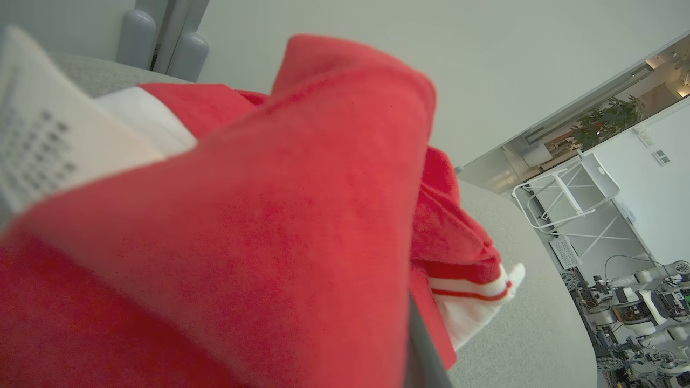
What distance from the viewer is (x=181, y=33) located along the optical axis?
0.36 meters

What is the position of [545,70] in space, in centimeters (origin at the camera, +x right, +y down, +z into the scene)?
(46.0, -28.2, 59.0)

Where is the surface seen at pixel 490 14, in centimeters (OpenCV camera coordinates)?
(25.3, -31.0, 44.7)

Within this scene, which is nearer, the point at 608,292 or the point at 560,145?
the point at 608,292

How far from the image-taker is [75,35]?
0.33 metres

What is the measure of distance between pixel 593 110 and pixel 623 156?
4.211 ft

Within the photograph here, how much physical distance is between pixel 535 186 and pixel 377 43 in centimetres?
263.7

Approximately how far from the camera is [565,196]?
2.12 metres

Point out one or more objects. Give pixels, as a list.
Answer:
- printed white label (32, 135)

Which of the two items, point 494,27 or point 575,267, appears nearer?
point 494,27

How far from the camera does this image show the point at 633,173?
2.15 meters

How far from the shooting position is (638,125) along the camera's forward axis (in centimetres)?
220.5

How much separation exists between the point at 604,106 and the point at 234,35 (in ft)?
14.12

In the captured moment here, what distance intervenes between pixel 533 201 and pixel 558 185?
33.6 cm

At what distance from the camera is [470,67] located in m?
0.54

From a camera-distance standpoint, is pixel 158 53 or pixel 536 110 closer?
pixel 158 53

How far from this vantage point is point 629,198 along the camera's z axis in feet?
7.00

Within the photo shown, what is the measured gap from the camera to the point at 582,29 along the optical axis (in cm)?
50.4
